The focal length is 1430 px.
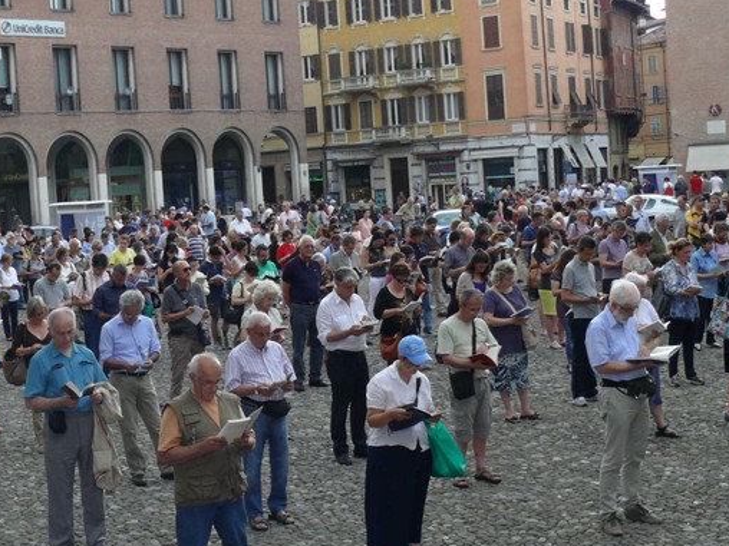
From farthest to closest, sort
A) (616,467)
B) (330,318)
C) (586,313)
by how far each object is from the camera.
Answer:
(586,313)
(330,318)
(616,467)

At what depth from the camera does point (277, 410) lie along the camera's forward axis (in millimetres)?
10382

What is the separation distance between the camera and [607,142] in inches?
3073

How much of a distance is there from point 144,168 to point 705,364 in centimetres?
4285

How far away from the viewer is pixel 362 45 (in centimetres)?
7100

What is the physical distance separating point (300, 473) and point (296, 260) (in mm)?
5005

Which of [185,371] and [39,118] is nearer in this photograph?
[185,371]

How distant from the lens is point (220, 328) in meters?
22.7

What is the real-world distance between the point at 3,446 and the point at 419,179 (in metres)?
56.5

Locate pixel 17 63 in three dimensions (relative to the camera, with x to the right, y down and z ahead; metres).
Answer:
(-12.50, -7.56, 51.40)

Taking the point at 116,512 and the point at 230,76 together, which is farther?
the point at 230,76

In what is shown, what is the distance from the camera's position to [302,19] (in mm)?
73310

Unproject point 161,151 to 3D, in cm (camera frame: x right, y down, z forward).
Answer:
(-806, -484, 5669)

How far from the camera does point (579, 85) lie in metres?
74.3

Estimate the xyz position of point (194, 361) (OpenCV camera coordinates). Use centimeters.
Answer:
(-99, 52, 830)

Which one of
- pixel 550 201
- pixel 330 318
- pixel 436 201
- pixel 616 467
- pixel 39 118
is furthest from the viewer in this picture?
pixel 436 201

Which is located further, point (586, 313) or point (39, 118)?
point (39, 118)

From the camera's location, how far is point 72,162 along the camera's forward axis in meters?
56.8

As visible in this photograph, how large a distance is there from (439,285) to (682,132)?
3151 centimetres

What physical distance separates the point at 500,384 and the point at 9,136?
134 ft

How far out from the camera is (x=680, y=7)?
53840 mm

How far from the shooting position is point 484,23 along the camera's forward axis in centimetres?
6795

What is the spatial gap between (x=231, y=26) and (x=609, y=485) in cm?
4984
